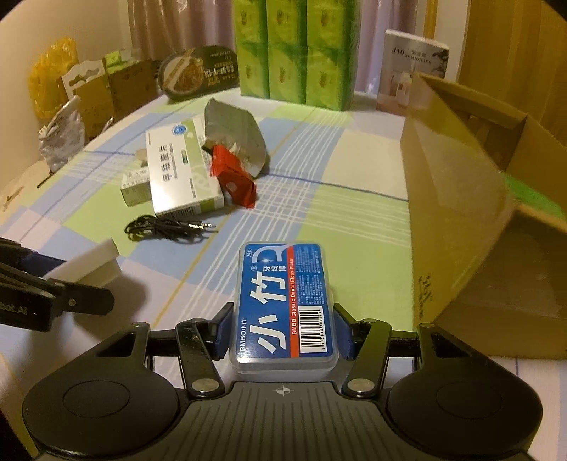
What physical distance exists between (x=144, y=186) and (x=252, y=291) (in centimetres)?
22.3

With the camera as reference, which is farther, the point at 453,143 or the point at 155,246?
the point at 155,246

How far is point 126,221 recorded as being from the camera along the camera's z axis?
0.857ft

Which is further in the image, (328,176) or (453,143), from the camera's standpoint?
(328,176)

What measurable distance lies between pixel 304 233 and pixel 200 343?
0.179 m

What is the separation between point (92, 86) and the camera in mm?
812

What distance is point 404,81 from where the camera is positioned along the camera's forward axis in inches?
16.39

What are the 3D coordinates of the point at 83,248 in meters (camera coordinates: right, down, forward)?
(-0.218, 0.003, 0.233)

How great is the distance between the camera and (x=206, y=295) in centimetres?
20.0

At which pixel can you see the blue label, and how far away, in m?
(285, 304), 0.126 m

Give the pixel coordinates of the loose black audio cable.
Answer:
[166, 227]

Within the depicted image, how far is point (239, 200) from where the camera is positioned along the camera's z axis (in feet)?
0.894

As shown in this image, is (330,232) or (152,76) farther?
(152,76)

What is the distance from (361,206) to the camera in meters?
0.275

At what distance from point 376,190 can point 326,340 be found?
22.8 centimetres

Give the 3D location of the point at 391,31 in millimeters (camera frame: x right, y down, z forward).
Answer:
(225, -441, 378)

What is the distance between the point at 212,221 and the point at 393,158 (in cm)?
26.8

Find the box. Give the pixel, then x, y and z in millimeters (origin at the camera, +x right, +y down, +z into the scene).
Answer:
(457,198), at (107, -29, 136)

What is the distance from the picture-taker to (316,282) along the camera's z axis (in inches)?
5.30

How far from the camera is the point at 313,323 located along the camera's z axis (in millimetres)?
119
